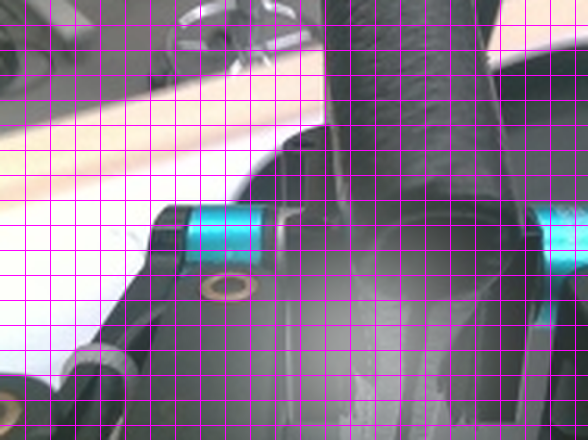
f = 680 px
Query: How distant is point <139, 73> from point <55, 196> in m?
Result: 1.2
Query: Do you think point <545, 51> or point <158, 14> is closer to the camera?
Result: point <545, 51>
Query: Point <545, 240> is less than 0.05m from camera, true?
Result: no
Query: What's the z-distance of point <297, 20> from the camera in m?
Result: 1.4
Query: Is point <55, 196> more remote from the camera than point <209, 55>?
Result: no
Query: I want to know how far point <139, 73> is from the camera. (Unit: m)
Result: 1.4
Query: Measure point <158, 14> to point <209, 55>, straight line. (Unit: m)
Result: 0.3
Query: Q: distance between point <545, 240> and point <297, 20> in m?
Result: 1.4
